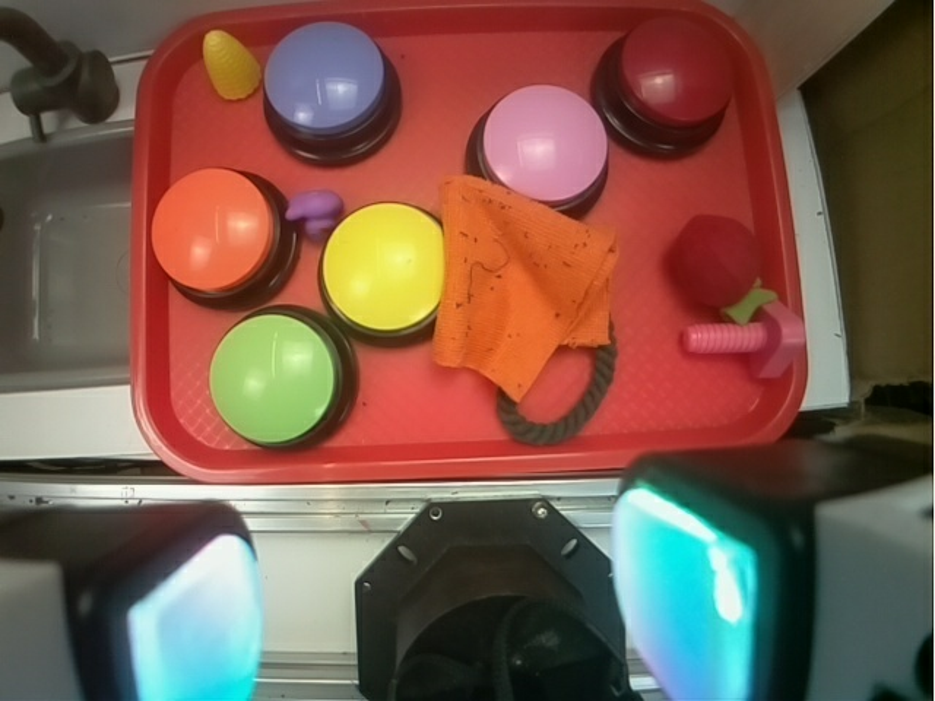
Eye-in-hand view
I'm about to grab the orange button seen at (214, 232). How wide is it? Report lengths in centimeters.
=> Close to 7.0 centimeters.
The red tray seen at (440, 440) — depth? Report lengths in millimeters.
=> Somewhere near 290 millimeters.
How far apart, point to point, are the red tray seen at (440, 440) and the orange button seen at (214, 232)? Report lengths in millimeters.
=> About 175 millimeters, straight-line.
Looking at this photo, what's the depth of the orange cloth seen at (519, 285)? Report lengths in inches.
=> It's 10.6 inches away.
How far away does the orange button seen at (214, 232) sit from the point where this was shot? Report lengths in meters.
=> I'd estimate 0.264 meters.
